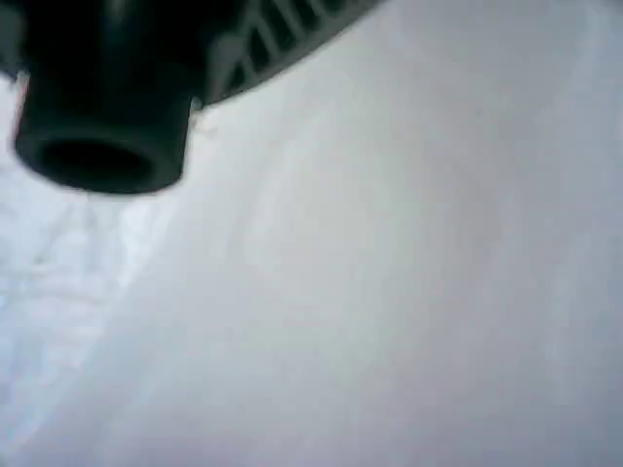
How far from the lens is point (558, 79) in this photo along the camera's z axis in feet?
0.61

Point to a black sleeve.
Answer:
[102, 108]

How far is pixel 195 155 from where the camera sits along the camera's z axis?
205 millimetres

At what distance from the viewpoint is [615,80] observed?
18.5 cm

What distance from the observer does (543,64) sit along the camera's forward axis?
18.5 cm

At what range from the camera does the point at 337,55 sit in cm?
18.6

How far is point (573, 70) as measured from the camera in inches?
7.28
